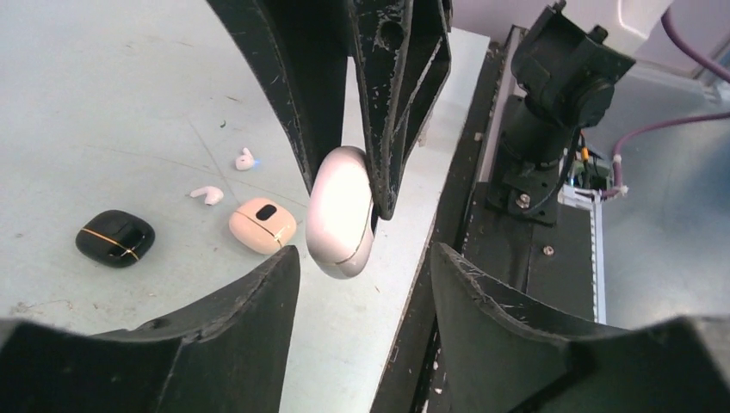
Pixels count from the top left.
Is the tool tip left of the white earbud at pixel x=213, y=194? nope
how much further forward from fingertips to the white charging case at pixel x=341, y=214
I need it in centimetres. 0.5 centimetres
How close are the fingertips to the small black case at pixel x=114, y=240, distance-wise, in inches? 9.4 inches
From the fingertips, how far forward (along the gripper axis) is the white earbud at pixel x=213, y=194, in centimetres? 14.3 centimetres
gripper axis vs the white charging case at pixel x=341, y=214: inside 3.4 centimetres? yep
